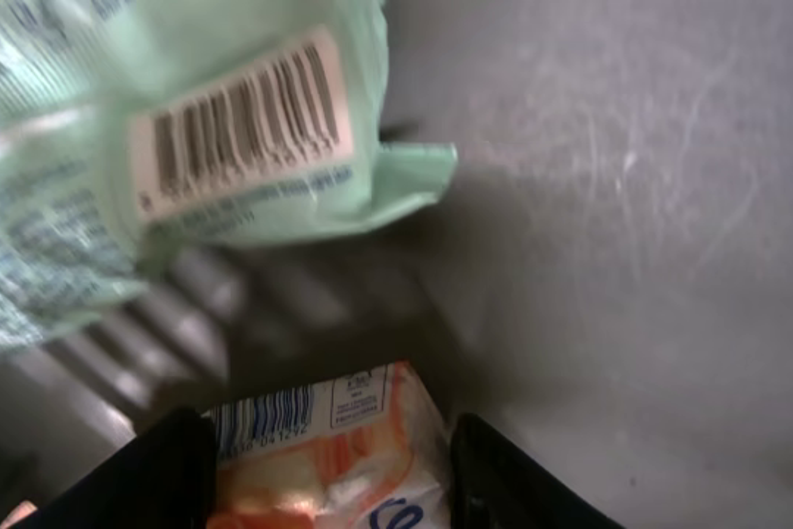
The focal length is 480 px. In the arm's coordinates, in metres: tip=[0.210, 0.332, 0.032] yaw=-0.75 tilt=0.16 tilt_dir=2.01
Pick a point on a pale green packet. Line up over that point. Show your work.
Pale green packet: at (94, 132)
Spot straight below the gripper: (322, 435)
Offset right in the image ≈ -0.028 m
Offset up in the image ≈ 0.059 m
Image right, in the arm's axes = (cos(yaw), sin(yaw)) = (cos(-0.75), sin(-0.75)) = (0.732, -0.682)
Image up, in the arm's axes = (-sin(yaw), cos(yaw)) = (0.682, 0.732)
Move = offset right · image right + offset up · image up = -0.028 · (0.732, -0.682) + 0.059 · (0.682, 0.732) = (0.020, 0.062) m
Target = tip + move = (0.210, 0.332) + (0.020, 0.062) = (0.230, 0.394) m
Length of the move = √(0.020² + 0.062²) = 0.065 m
Lined up to begin with (within 0.02 m)? 0.065 ≥ 0.02, so no
